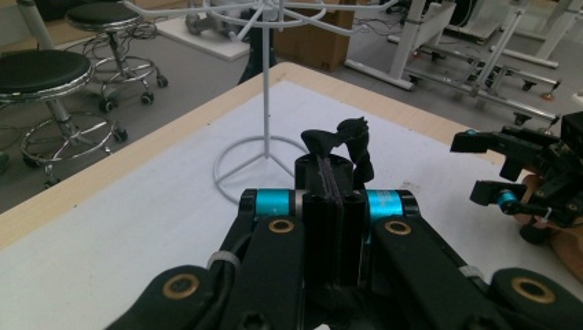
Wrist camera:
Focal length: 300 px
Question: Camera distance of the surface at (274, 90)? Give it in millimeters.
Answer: From the viewpoint of this photo, the surface at (274, 90) is 545 mm away.

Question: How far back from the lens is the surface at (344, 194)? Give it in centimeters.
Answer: In this image, the depth of the surface at (344, 194) is roughly 8.4 cm.

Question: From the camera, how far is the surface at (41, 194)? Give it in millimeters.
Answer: Relative to the camera, the surface at (41, 194) sits at a depth of 361 mm.

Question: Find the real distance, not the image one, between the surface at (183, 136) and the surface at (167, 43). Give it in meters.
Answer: The Euclidean distance from the surface at (183, 136) to the surface at (167, 43) measures 2.080 m.

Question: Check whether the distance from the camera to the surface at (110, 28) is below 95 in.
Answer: Yes.

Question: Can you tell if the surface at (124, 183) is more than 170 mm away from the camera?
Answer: Yes.

